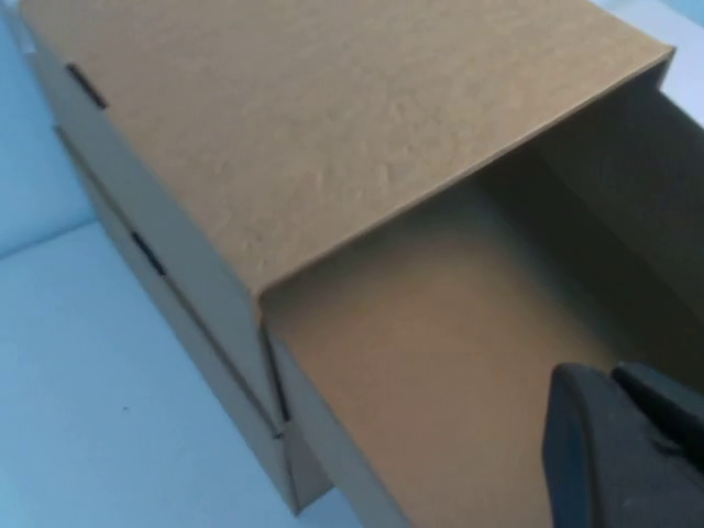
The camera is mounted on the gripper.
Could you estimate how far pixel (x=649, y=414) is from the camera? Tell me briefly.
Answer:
From the viewpoint of this photo, pixel (x=649, y=414) is 9.9 cm away.
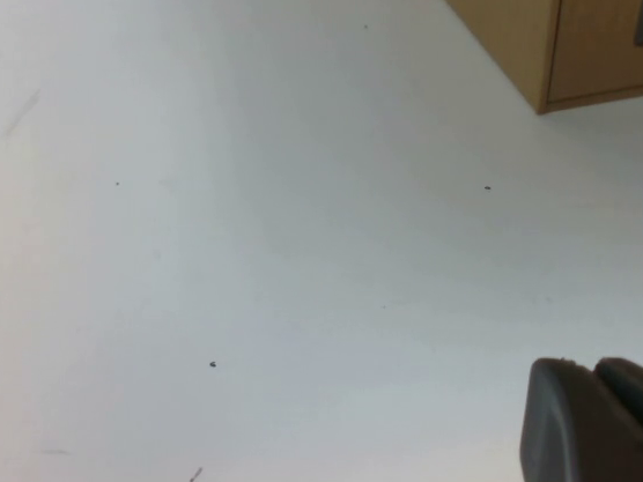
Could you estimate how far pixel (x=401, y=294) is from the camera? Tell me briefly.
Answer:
From the viewpoint of this photo, pixel (x=401, y=294) is 31.0 cm away.
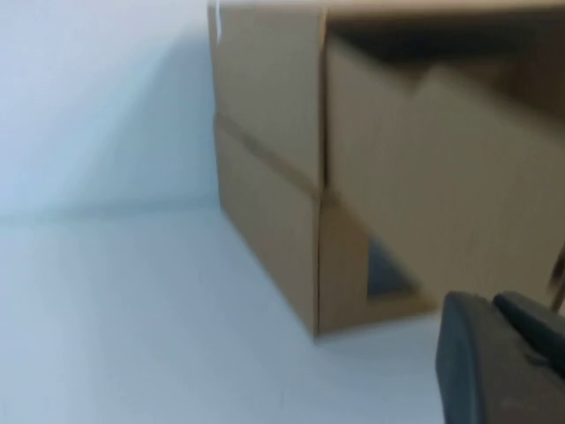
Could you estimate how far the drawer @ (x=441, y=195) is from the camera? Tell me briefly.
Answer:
From the viewpoint of this photo, the drawer @ (x=441, y=195) is 26.9 cm away.
